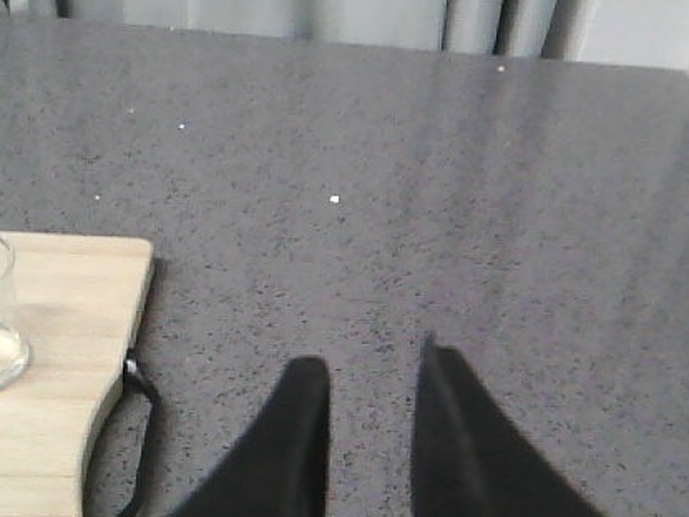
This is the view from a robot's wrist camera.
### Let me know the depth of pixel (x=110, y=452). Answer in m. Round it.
0.38

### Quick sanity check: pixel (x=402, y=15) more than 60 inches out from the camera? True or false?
false

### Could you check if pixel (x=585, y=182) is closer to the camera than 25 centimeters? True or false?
false

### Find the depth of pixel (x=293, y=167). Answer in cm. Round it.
58

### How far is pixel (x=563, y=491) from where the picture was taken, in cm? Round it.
8

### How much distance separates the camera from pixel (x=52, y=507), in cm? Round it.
34

